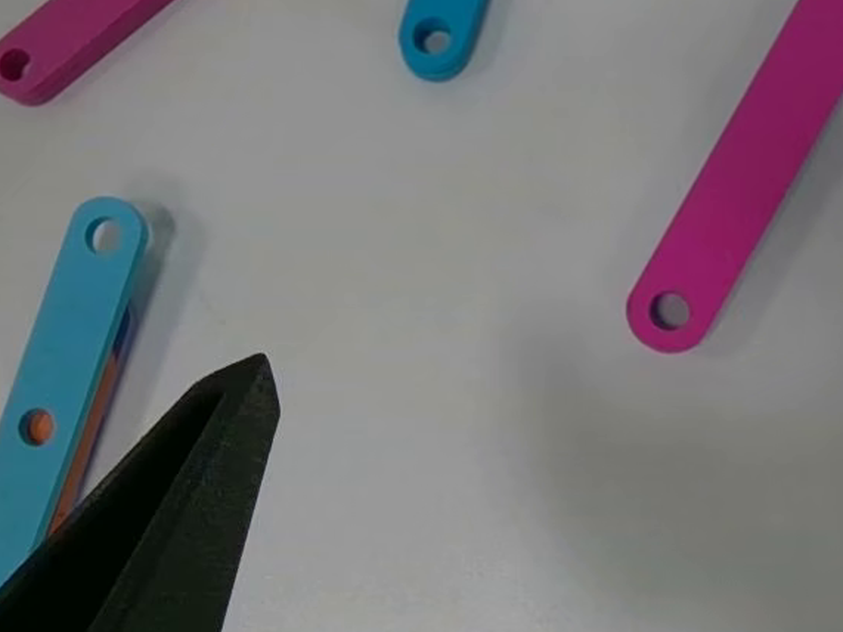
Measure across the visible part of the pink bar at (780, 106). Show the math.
Real size ≈ 2.0 cm
Edge pixels: (748, 88), (823, 130)
Size in the image = sqrt((823 - 748)^2 + (130 - 88)^2) = 86 px
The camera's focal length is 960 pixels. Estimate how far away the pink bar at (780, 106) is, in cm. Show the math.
Distance from the camera = focal length * real size / size in the image = 960 * 2.0 / 86 = 22.3 cm
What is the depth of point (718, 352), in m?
0.229
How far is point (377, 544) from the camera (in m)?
0.232
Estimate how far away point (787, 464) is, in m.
0.224
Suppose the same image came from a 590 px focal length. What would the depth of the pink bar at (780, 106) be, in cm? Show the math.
Distance from the camera = focal length * real size / size in the image = 590 * 2.0 / 86 = 13.7 cm
